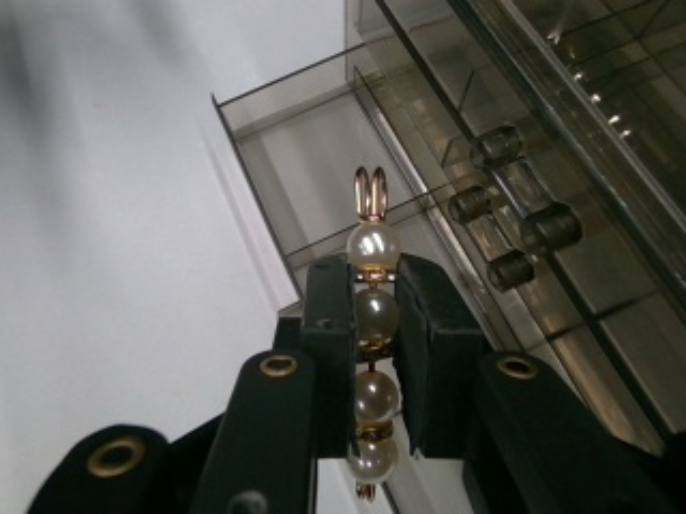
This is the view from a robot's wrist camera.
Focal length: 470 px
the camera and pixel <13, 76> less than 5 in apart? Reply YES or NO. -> NO.
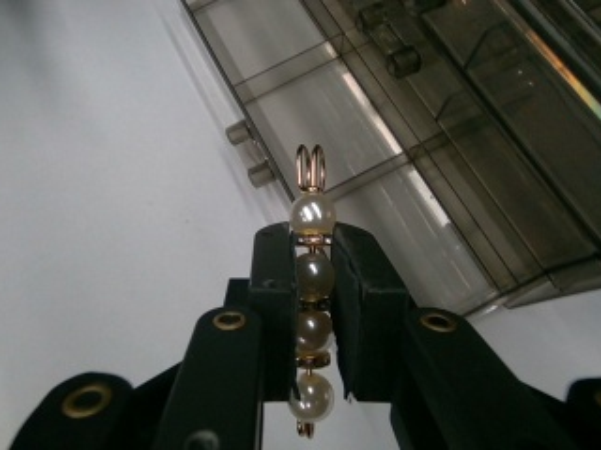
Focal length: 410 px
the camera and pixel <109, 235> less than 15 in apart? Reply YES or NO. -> YES.
